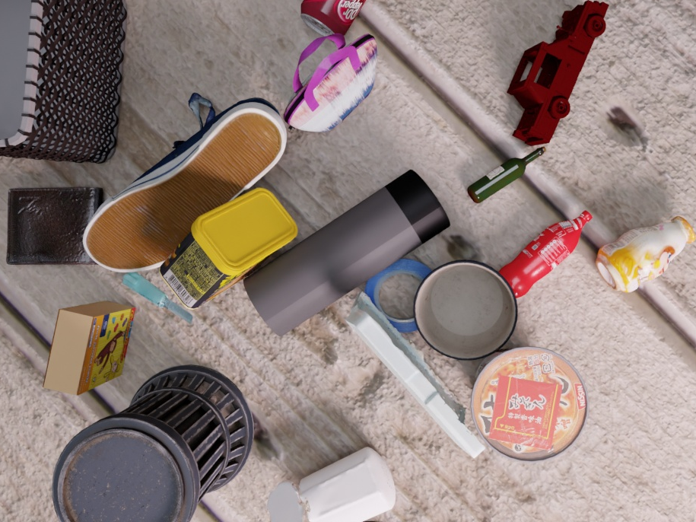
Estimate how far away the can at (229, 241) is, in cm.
79.9
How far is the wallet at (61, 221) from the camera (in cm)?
87.7
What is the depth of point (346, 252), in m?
0.786
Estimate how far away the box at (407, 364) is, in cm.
78.4
